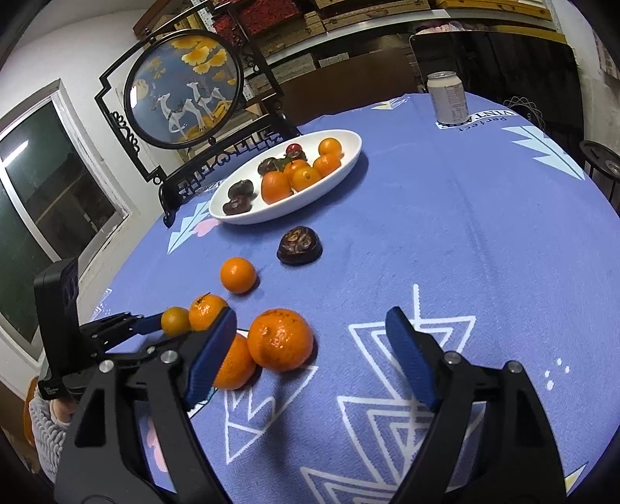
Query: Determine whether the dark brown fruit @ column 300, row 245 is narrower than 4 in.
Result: Yes.
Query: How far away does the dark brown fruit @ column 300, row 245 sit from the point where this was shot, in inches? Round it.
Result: 9
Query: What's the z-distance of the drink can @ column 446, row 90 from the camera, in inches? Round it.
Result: 11
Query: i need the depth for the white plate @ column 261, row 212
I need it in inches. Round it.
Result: 10
